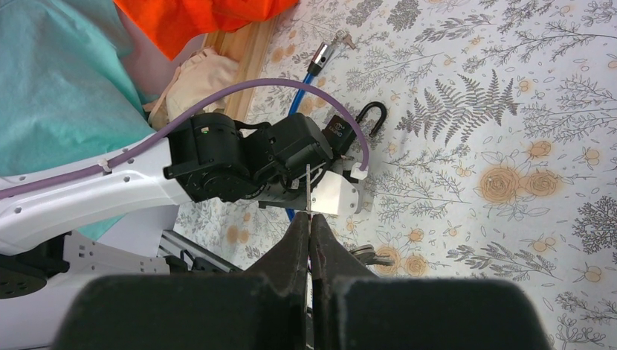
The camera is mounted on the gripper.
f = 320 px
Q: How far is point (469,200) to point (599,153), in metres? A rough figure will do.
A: 0.13 metres
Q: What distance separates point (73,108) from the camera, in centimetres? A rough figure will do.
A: 59 centimetres
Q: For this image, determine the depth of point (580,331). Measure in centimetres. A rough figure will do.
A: 29 centimetres
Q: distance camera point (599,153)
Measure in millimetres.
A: 316 millimetres
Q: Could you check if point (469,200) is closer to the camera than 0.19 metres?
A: no
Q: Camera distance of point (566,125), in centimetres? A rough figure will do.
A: 34 centimetres
